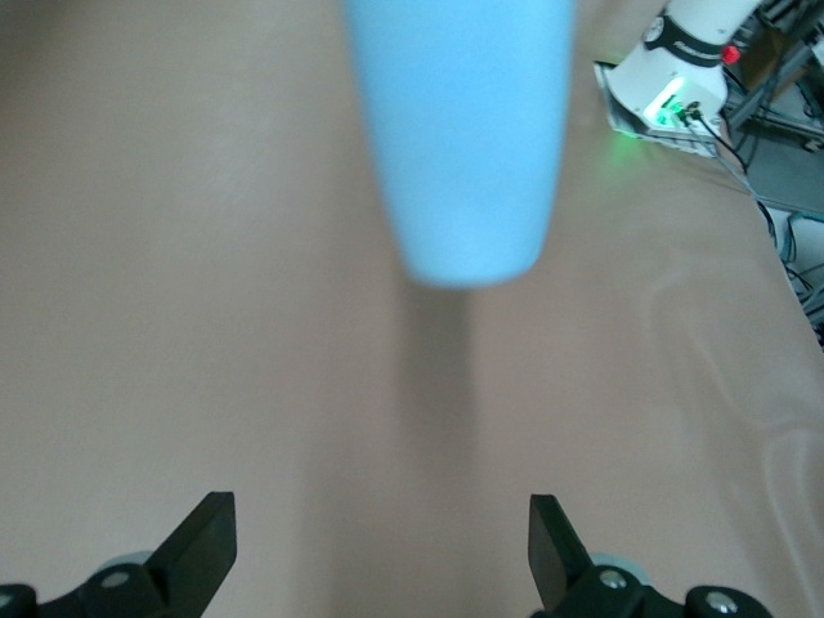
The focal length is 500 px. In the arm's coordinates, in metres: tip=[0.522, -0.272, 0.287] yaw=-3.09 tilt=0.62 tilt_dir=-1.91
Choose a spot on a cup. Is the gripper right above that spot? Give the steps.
Cup: at (465, 130)
Spot straight below the gripper: (315, 547)
Gap right in the image ≈ 0.027 m
Gap up in the image ≈ 0.145 m
Image right, in the arm's axes = (cos(yaw), sin(yaw)) = (cos(-3.09), sin(-3.09)) = (-0.999, -0.052)
Image up, in the arm's axes = (-sin(yaw), cos(yaw)) = (0.052, -0.999)
Move = gap right × image right + gap up × image up = 0.027 × (-0.999, -0.052) + 0.145 × (0.052, -0.999) = (-0.019, -0.146) m
Target = tip + move = (0.522, -0.272) + (-0.019, -0.146) = (0.503, -0.418) m
Distance to move = √((-0.019)² + (-0.146)²) = 0.147 m
Lined up (within 0.02 m)? 0.147 ≥ 0.02, so no
